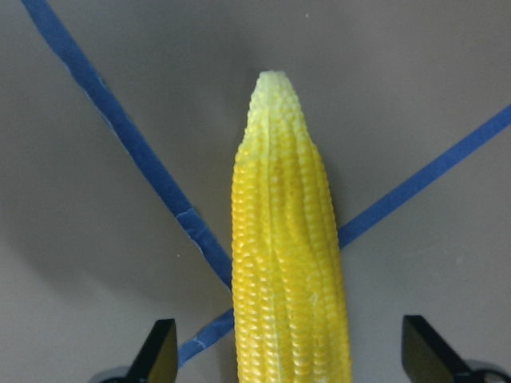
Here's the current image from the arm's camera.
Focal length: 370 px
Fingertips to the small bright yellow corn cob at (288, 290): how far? about 0.6 inches
